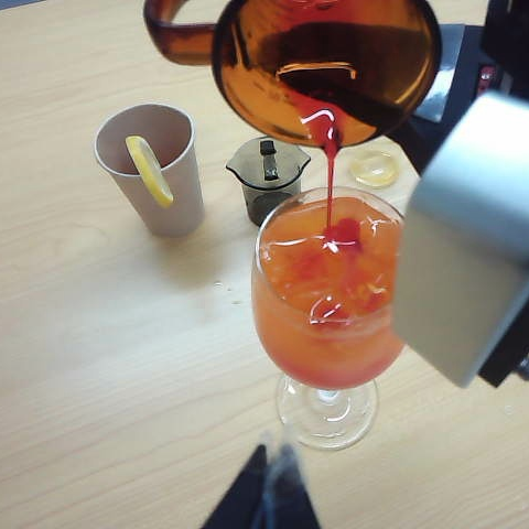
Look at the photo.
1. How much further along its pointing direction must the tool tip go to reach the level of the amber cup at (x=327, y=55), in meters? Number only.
0.097
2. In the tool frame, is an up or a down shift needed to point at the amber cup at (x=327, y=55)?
up
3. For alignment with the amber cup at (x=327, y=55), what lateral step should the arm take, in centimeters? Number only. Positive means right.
+1.1
